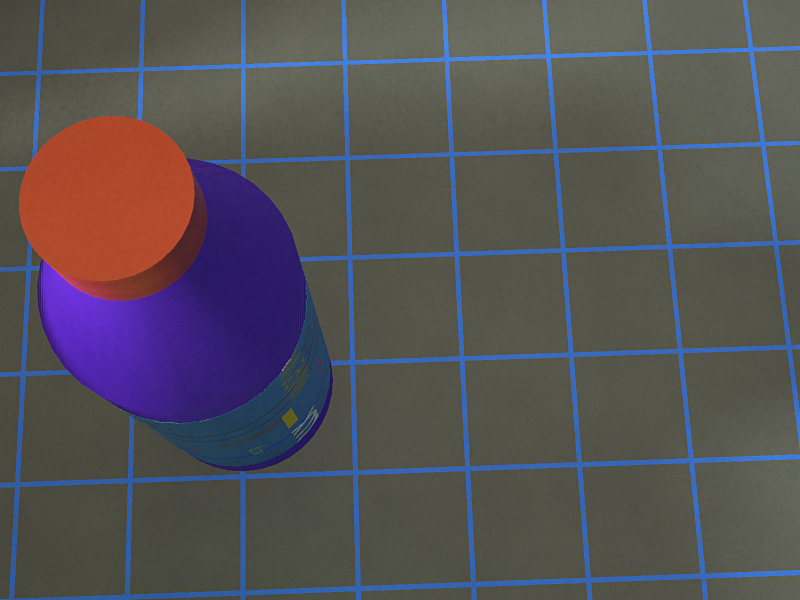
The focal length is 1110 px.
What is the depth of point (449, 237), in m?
0.37
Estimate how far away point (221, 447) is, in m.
0.29
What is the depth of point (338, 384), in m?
0.36
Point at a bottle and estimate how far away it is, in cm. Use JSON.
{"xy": [175, 293], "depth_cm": 20.7}
